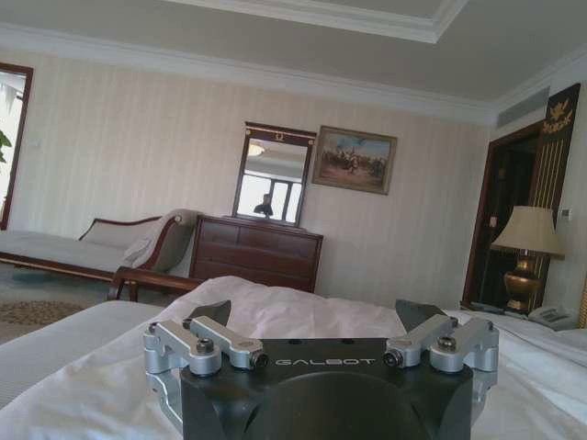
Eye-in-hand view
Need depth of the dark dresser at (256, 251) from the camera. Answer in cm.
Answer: That's 322.8 cm.
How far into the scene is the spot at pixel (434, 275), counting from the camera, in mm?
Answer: 3674 mm or so.
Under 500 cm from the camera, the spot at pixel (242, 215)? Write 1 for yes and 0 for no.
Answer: 1
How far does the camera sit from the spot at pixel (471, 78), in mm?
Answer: Depth: 3211 mm.
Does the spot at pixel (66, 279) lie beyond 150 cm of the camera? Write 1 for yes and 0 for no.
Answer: 1
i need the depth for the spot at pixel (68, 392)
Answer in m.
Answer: That's 0.531 m.
